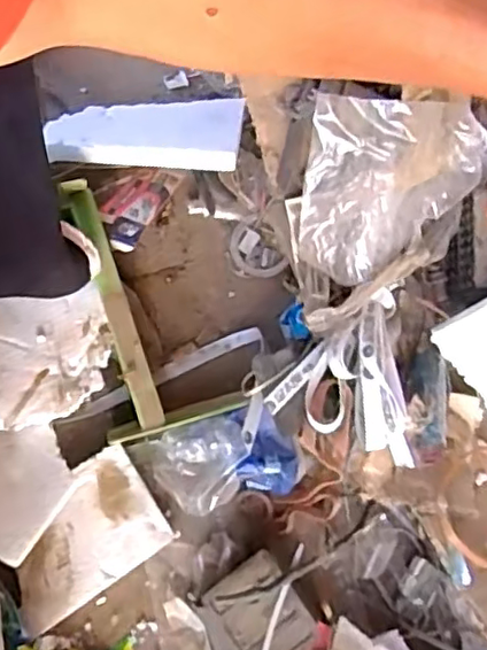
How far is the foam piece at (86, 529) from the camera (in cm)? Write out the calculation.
Edge pixels: (21, 616), (160, 509)
Physical size ≈ 13.4 cm
Apparent size = sqrt((160 - 21)^2 + (616 - 509)^2) = 175 px
Focal length ≈ 680 px
Distance from the camera = focal length * physical size / apparent size = 680 * 13.4 / 175 = 52.1 cm
